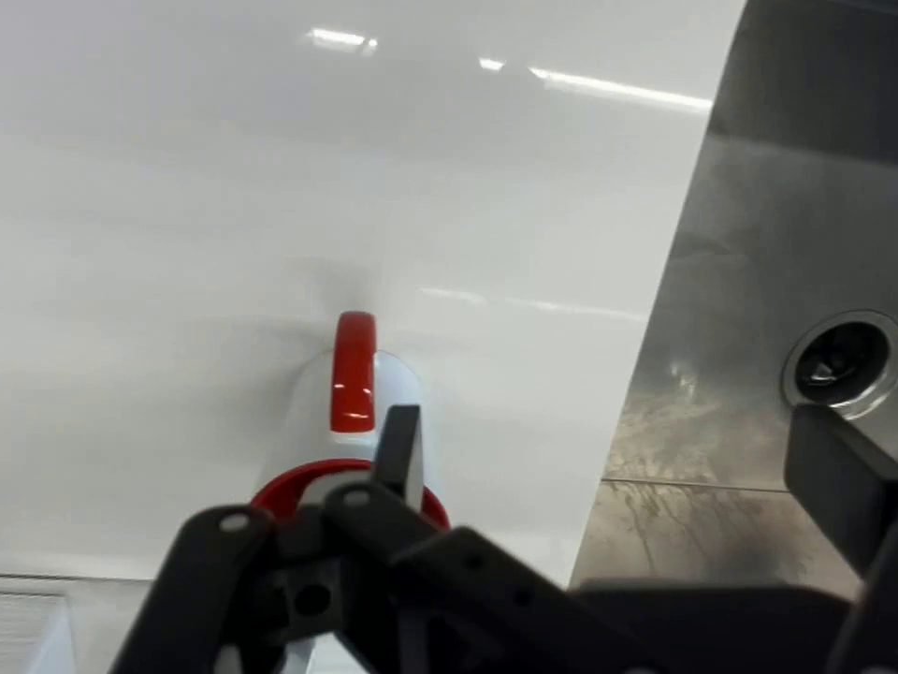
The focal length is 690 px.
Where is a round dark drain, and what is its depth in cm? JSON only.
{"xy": [843, 358], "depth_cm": 62.0}
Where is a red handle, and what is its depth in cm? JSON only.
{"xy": [352, 382], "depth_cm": 26.7}
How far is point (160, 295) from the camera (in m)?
0.35
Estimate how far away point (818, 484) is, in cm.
14.7
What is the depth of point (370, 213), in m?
0.34
